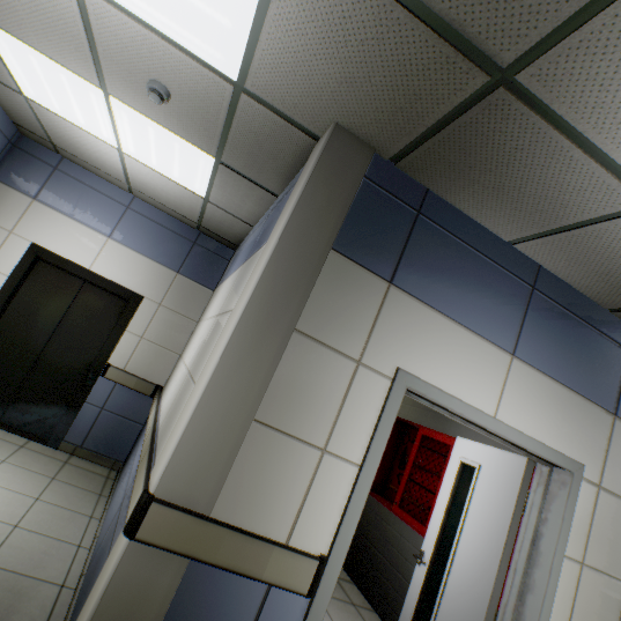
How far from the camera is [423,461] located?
4820mm

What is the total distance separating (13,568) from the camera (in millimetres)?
2447

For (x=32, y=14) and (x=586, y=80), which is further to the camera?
(x=32, y=14)

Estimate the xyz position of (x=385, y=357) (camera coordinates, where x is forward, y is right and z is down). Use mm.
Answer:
(2160, 421, 264)

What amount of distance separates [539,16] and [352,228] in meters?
1.15

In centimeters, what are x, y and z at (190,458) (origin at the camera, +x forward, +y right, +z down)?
(172, -56, 68)

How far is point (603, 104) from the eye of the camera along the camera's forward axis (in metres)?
1.47

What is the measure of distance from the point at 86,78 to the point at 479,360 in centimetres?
351

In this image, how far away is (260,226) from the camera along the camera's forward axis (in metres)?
3.44

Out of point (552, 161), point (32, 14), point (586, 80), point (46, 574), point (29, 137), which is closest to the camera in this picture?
point (586, 80)

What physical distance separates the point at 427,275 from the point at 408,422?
321cm

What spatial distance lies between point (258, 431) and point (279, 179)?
2.00 meters

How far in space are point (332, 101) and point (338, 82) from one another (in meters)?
0.13

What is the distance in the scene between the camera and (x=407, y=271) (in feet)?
7.39

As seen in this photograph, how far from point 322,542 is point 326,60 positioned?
7.88 ft

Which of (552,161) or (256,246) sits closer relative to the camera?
(552,161)

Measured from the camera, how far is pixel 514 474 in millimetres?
2861

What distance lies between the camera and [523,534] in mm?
2673

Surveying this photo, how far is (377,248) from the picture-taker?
86.0 inches

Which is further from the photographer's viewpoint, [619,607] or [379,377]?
[619,607]

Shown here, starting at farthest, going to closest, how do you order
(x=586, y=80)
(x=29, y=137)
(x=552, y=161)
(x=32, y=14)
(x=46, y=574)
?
(x=29, y=137)
(x=46, y=574)
(x=32, y=14)
(x=552, y=161)
(x=586, y=80)

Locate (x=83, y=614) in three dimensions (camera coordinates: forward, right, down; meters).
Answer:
(1.66, -1.02, 1.35)

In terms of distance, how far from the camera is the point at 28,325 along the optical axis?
4.47 metres
